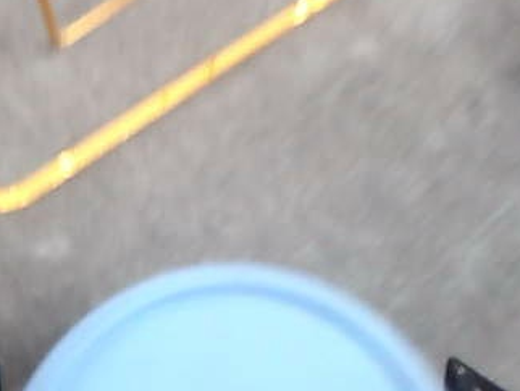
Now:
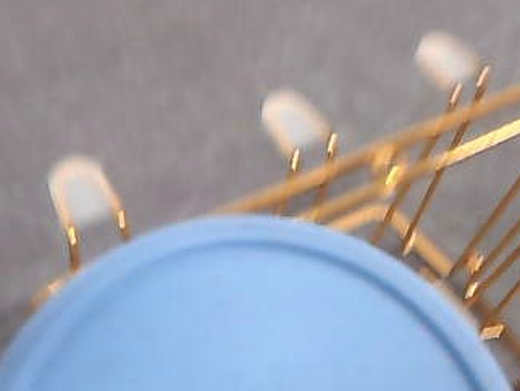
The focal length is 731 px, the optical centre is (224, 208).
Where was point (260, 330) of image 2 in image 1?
moved
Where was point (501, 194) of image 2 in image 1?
out of view
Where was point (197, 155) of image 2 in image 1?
out of view
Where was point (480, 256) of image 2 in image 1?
out of view
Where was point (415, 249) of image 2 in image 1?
out of view
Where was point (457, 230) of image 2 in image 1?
out of view
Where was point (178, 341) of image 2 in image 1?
moved
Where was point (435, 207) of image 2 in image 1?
out of view
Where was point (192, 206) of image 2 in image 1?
out of view
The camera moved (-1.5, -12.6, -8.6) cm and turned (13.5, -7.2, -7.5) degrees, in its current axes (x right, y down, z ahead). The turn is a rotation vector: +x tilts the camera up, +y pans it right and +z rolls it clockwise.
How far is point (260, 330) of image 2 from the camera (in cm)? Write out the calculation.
In image 1: it moved, so can't triangulate
Estimated depth ~ 7.8 cm
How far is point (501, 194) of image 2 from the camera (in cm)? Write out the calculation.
In image 1: out of view, so can't triangulate
Estimated depth ~ 46.0 cm
